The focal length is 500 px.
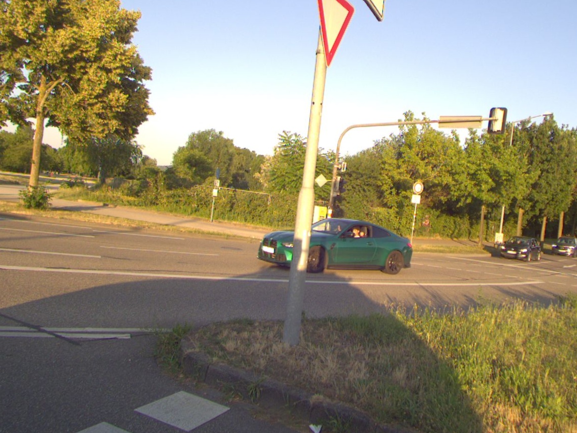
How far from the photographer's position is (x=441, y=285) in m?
12.7

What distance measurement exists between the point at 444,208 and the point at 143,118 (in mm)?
26556

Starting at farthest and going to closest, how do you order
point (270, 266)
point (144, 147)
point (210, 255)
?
1. point (144, 147)
2. point (210, 255)
3. point (270, 266)

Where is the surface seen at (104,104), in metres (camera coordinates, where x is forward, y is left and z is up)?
(19.67, 7.07, 4.18)

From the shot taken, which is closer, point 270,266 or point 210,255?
point 270,266

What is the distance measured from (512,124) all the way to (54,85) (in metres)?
34.5

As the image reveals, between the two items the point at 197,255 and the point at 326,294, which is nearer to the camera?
the point at 326,294

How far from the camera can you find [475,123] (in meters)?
18.6

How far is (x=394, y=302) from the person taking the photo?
9170 millimetres

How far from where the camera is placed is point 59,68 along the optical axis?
18855 millimetres

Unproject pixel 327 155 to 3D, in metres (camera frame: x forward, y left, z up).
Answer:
(33.38, -2.65, 3.95)

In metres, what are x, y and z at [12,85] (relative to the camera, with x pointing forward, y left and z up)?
(21.38, 11.38, 5.24)

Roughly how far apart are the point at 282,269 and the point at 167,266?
2.99 m

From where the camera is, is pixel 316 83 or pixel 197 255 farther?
pixel 197 255

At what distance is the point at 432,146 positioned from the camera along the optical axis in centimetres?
3510

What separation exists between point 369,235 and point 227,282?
19.2 feet

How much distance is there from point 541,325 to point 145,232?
50.2 feet

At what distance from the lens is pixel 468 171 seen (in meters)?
32.5

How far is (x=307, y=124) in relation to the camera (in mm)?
4679

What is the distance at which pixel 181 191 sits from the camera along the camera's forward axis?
1265 inches

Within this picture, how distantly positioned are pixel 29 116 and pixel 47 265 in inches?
579

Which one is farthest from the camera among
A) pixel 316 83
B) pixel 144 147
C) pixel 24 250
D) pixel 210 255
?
pixel 144 147

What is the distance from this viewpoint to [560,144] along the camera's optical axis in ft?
126
